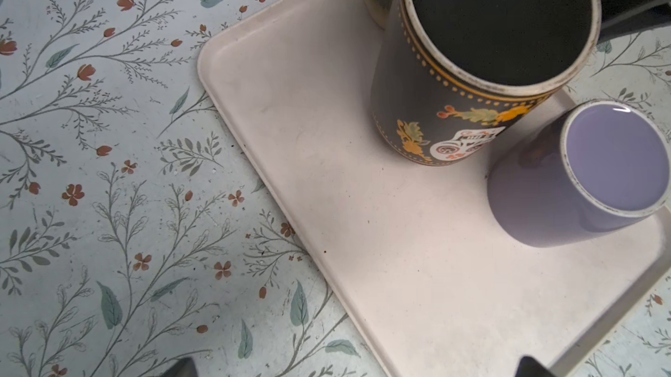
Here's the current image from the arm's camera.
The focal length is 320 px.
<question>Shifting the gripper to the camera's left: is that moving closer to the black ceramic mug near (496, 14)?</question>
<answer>no</answer>
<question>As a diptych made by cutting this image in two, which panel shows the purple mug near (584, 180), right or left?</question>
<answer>right</answer>
